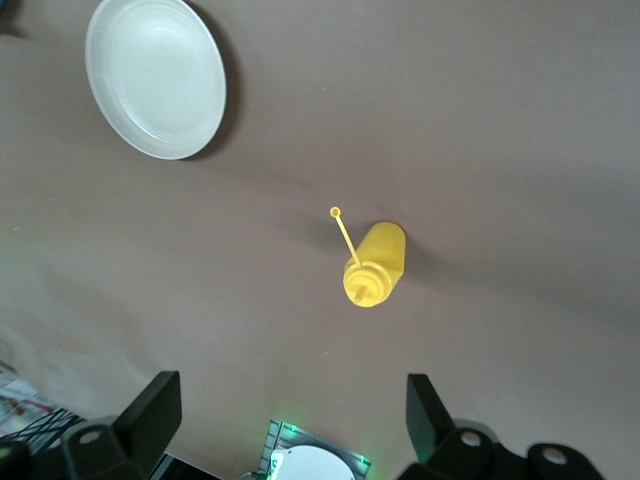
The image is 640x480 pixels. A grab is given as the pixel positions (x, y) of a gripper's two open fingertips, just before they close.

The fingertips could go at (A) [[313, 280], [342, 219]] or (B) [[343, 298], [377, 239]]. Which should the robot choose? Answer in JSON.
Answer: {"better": "B", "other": "misses"}

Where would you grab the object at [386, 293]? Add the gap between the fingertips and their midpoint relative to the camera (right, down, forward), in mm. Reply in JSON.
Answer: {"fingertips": [[331, 254], [402, 298]], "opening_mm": 85, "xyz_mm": [46, 36, 396]}

